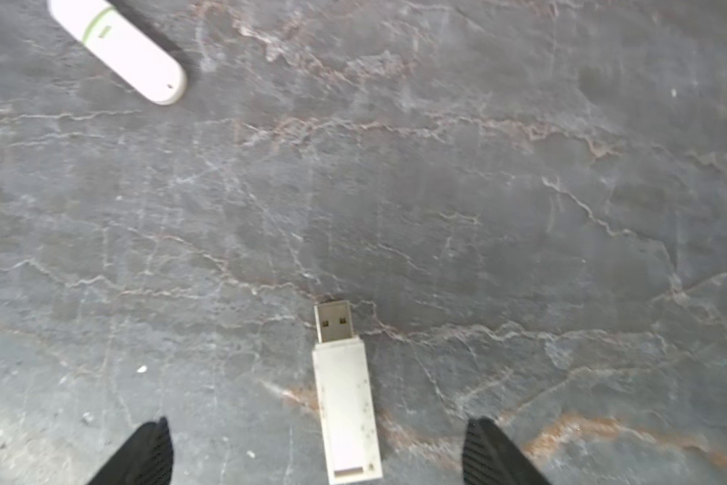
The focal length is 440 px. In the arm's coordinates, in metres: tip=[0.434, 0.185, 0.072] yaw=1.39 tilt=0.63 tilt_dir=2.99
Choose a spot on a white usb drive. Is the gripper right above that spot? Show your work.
White usb drive: pixel (346, 392)
Going straight down, the gripper lands at: (324, 381)
Error right in the picture ~ 0.007 m
Error up in the picture ~ -0.004 m
Picture right, in the arm's axes = (cos(yaw), sin(yaw)) = (cos(1.39), sin(1.39)) = (0.180, 0.984)
Picture up, in the arm's axes = (-sin(yaw), cos(yaw)) = (-0.984, 0.180)
Move = error right * picture right + error up * picture up = 0.007 * (0.180, 0.984) + (-0.004) * (-0.984, 0.180) = (0.005, 0.006) m
Target = tip + move = (0.434, 0.185) + (0.005, 0.006) = (0.439, 0.191) m
Distance to move = sqrt(0.005**2 + 0.006**2) = 0.008 m
Lined up (within 0.02 m)? 0.008 < 0.02, so yes
